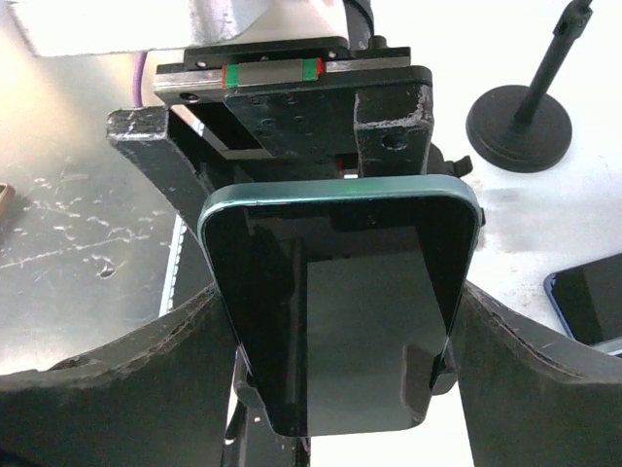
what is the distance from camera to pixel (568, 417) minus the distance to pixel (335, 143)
Around -9 cm, I think.
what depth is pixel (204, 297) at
The camera is 12 cm from pixel (204, 297).
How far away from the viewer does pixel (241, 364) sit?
Its depth is about 15 cm.
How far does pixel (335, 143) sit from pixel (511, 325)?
Somewhere around 9 cm.
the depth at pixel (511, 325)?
It's about 9 cm away.
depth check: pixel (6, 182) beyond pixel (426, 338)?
Yes.
